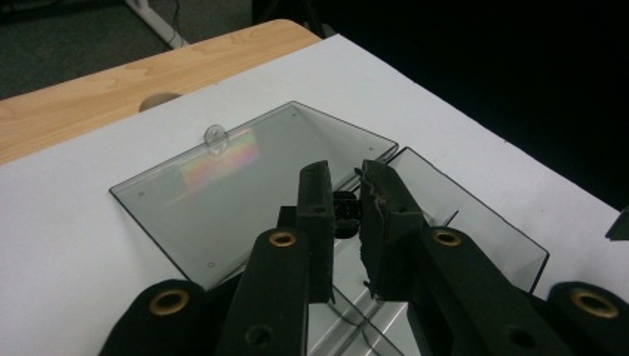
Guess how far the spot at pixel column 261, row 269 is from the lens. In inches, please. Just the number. 2.5
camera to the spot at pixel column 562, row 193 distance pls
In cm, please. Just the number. 32.7
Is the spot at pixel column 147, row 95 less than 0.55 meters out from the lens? Yep.
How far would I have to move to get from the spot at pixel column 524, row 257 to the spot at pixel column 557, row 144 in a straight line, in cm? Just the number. 37.9
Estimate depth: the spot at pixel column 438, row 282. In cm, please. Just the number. 6.2
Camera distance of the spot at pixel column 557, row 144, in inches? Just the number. 19.9
